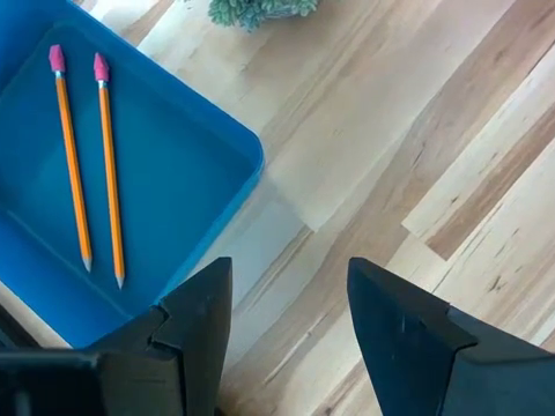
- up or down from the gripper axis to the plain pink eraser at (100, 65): up
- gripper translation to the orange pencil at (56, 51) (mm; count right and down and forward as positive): (-194, -76, 260)
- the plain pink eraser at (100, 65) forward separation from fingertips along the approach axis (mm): 249
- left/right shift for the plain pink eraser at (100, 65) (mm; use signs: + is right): -152
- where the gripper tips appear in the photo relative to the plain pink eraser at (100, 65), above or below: below
